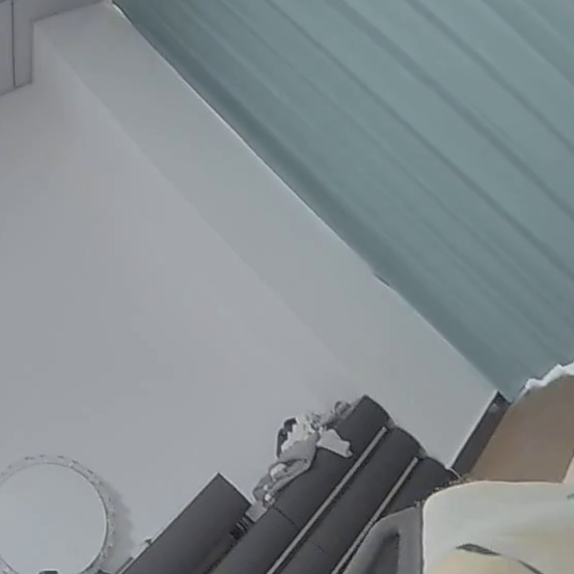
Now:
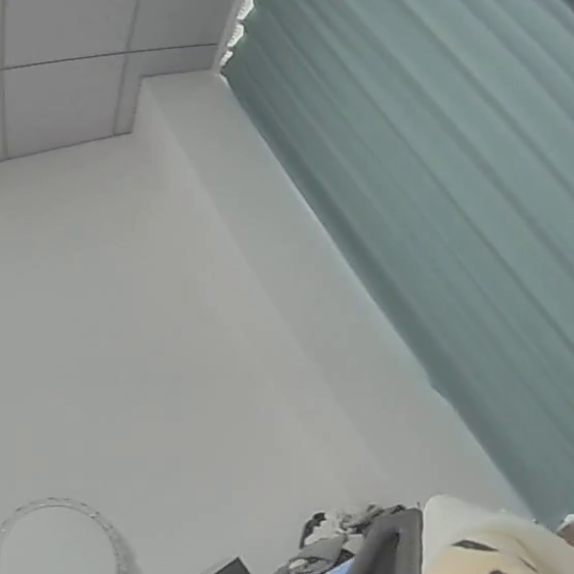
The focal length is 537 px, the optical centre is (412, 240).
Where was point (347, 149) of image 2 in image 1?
[252, 56]
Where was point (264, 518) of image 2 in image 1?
[237, 432]
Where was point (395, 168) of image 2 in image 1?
[304, 65]
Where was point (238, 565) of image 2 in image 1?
[220, 481]
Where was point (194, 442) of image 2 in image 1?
[154, 374]
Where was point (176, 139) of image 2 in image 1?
[79, 77]
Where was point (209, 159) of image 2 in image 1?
[115, 91]
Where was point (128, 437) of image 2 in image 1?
[88, 382]
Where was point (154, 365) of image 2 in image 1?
[99, 307]
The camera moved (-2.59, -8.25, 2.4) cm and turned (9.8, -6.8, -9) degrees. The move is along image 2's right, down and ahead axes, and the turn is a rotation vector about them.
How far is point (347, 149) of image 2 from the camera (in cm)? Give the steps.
In image 1: (252, 56)
Lens distortion: too large to triangulate
Depth ~ 232.2 cm
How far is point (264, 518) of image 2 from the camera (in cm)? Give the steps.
In image 1: (237, 432)
Lens distortion: too large to triangulate
Depth ~ 201.9 cm
